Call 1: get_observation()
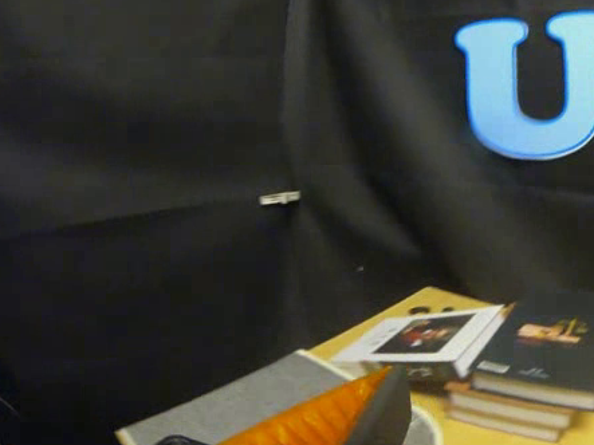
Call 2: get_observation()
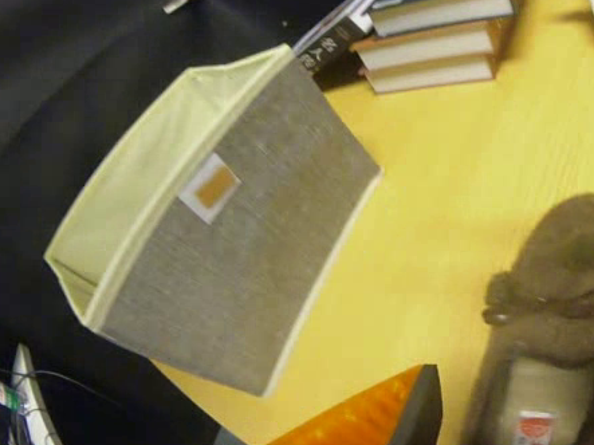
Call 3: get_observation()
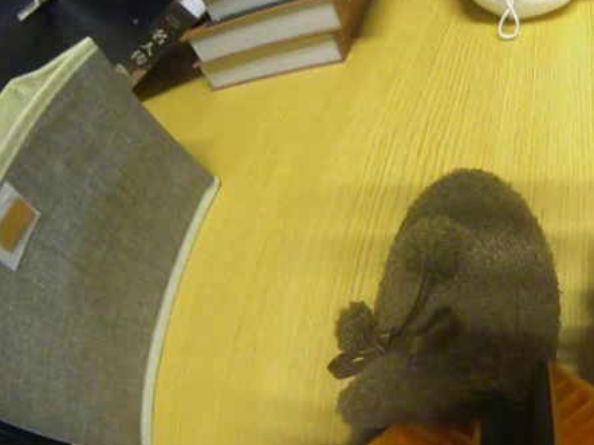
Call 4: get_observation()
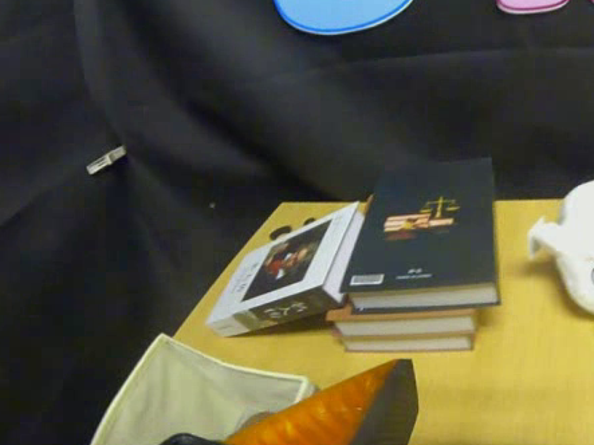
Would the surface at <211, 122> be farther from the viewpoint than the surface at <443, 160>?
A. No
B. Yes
B. Yes

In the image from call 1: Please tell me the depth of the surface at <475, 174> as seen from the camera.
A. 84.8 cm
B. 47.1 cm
A. 84.8 cm

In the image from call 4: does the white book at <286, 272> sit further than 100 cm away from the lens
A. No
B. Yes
A. No

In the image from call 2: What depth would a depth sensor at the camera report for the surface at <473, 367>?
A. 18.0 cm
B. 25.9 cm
B. 25.9 cm

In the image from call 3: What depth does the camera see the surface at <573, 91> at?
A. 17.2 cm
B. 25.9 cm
B. 25.9 cm

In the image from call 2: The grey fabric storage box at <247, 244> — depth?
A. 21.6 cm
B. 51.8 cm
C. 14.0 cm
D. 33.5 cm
D. 33.5 cm

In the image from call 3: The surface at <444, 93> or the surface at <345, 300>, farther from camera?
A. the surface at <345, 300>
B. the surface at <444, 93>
B. the surface at <444, 93>

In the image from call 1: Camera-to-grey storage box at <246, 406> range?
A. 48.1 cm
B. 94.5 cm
A. 48.1 cm

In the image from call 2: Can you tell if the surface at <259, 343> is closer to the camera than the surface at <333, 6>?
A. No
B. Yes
B. Yes

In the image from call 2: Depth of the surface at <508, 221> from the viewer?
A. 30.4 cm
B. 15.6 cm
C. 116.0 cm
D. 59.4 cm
A. 30.4 cm

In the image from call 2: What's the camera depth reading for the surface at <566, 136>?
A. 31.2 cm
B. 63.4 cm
A. 31.2 cm

